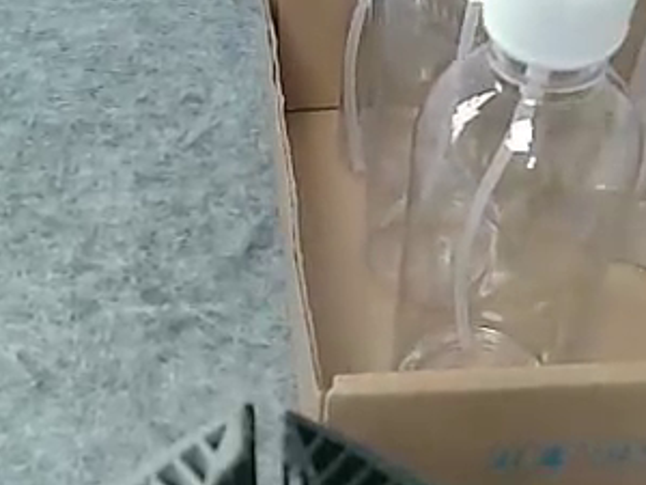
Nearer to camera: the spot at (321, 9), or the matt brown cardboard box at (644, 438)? the matt brown cardboard box at (644, 438)
